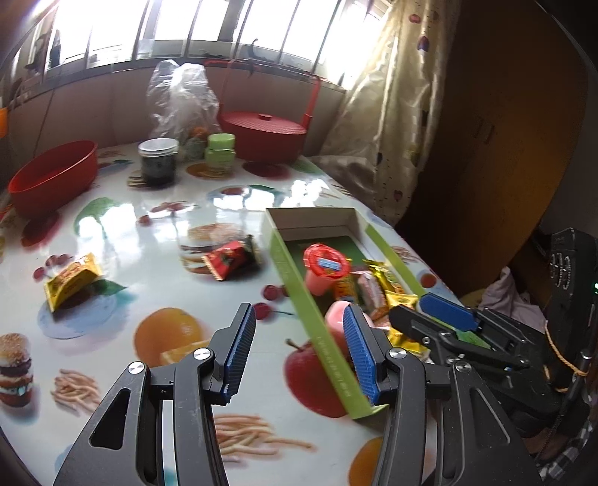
I need to know: is the green jar at x=220, y=153 nearer the camera than the dark jar at x=157, y=160 is? Return JSON. Answer: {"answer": false}
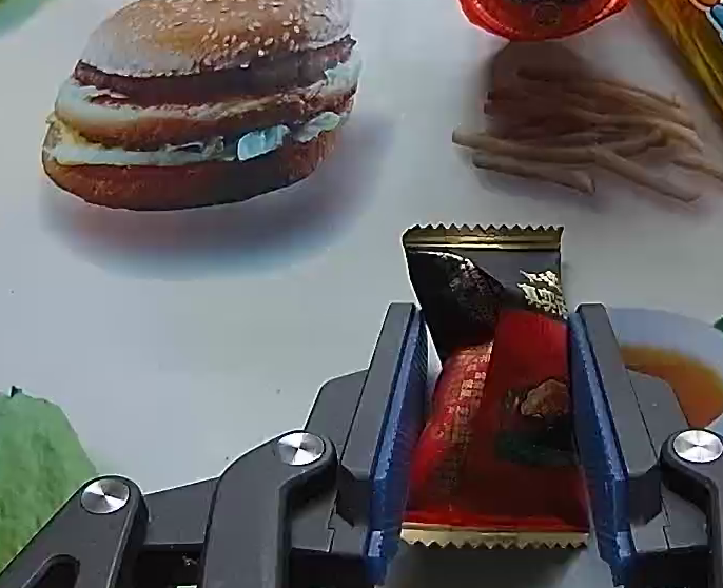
I need to know: is the counter at x=179, y=297 nearer the camera than the red-and-black candy packet at x=495, y=381 is? Return JSON. Answer: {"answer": false}
